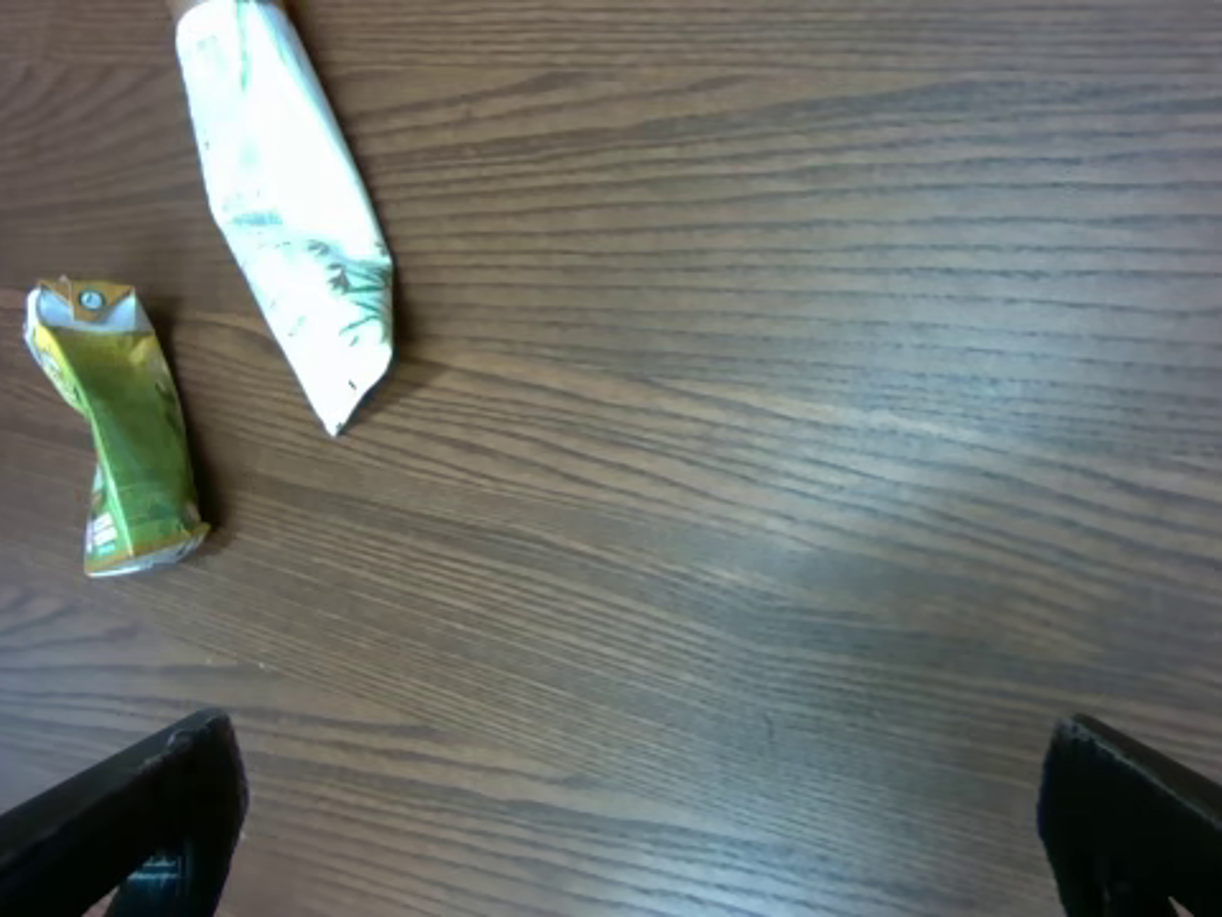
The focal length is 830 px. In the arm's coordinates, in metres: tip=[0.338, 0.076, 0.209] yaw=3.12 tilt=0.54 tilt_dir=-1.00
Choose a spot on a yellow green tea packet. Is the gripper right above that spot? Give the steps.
Yellow green tea packet: at (92, 342)
Where the gripper would land: (830, 557)
Gap right in the picture ≈ -0.323 m
Gap up in the picture ≈ 0.087 m
Picture right, in the arm's axes = (cos(yaw), sin(yaw)) = (cos(3.12), sin(3.12)) = (-1.000, 0.022)
Picture up, in the arm's axes = (-sin(yaw), cos(yaw)) = (-0.022, -1.000)
Move = gap right · picture right + gap up · picture up = -0.323 · (-1.000, 0.022) + 0.087 · (-0.022, -1.000) = (0.321, -0.094) m
New position = tip + move = (0.338, 0.076) + (0.321, -0.094) = (0.659, -0.018) m
Length of the move = √(0.321² + (-0.094)²) = 0.334 m
Lined up (within 0.02 m)? 0.334 ≥ 0.02, so no
